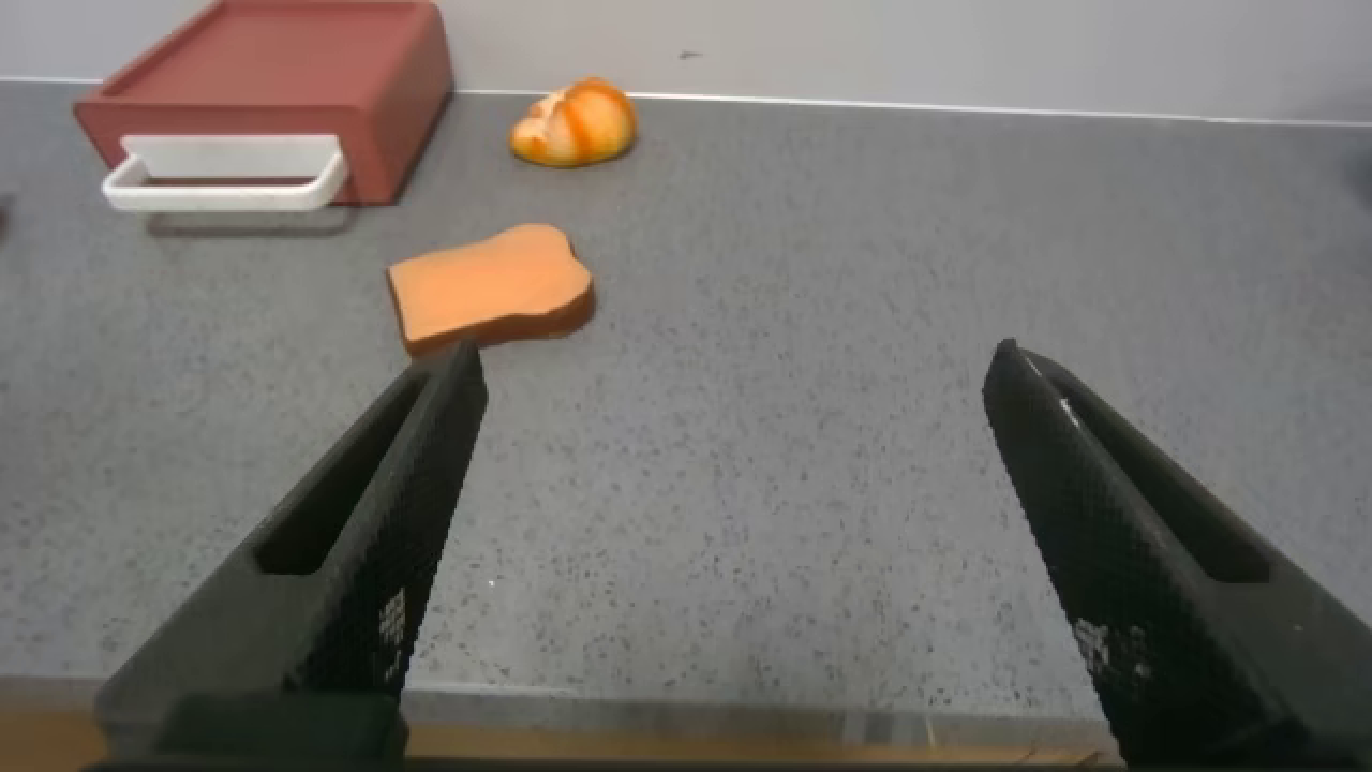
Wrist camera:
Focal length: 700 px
In this picture, how far from the camera is the toast slice near (491, 288)? Estimated at 42.3 centimeters.
Please tell me how long the toast slice near (491, 288) is. That's around 11.7 centimeters.
